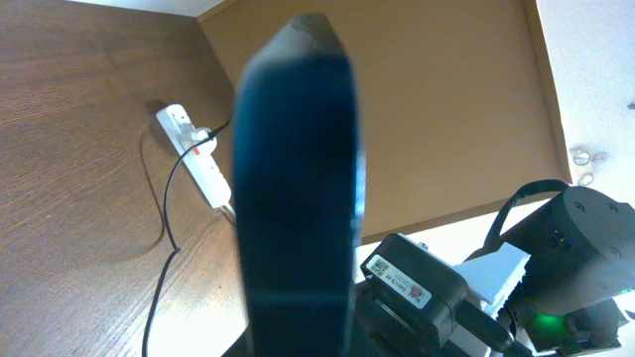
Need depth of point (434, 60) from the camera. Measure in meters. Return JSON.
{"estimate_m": 0.850}

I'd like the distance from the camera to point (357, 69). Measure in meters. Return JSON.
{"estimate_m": 0.883}

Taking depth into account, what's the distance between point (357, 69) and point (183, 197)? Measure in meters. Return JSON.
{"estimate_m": 0.578}

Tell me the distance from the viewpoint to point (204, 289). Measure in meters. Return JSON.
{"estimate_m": 0.525}

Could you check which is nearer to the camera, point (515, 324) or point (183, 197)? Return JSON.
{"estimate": "point (515, 324)"}

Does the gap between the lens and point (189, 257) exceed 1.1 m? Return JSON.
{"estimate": false}

